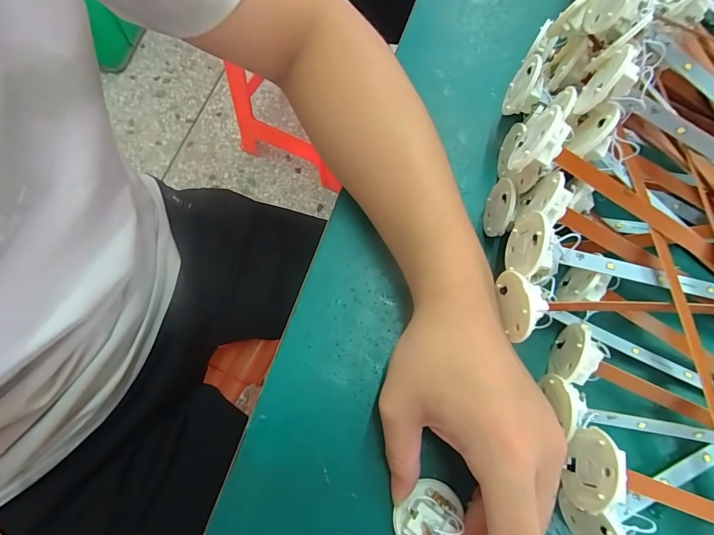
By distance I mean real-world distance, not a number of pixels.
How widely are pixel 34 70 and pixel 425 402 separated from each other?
9.82 inches

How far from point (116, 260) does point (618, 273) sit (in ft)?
1.14

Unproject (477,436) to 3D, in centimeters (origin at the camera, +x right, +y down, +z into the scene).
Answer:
(5.3, 7.4, 16.8)

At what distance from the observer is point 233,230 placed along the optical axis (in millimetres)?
462

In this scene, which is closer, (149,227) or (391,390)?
(391,390)

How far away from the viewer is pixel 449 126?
30.4cm

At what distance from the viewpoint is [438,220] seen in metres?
0.21

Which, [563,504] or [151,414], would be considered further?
[151,414]

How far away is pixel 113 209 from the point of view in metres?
0.29

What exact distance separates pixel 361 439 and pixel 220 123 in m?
1.23

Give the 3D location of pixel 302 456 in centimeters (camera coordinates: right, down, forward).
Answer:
(-3.2, 11.2, 22.6)

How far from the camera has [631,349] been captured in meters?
0.24

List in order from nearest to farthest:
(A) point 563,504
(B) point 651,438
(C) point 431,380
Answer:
1. (C) point 431,380
2. (A) point 563,504
3. (B) point 651,438

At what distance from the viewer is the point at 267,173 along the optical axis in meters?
1.17

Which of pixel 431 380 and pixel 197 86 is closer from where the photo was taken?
pixel 431 380

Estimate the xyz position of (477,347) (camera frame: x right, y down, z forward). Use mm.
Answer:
(59, 39, 187)

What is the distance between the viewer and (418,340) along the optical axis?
195 mm

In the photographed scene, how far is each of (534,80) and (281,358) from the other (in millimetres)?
242

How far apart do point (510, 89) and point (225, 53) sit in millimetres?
200

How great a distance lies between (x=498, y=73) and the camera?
323 millimetres

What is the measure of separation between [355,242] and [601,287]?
0.511 ft

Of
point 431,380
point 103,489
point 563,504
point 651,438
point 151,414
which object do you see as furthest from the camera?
point 151,414

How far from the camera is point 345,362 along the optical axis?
243 millimetres
